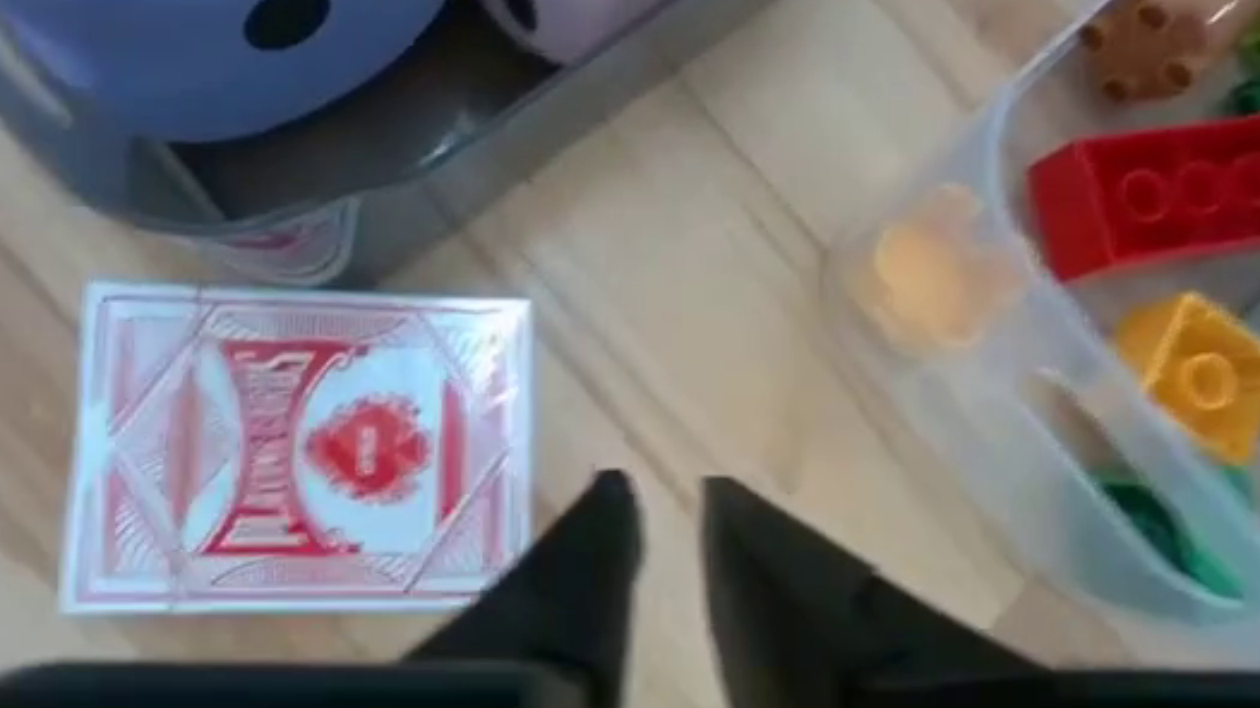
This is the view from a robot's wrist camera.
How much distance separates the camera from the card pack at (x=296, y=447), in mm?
160 millimetres from the camera.
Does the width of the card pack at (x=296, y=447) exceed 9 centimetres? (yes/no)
no
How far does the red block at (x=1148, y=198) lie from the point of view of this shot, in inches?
Somewhere near 7.6 inches.
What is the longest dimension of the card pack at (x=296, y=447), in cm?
Roughly 9.1 centimetres.
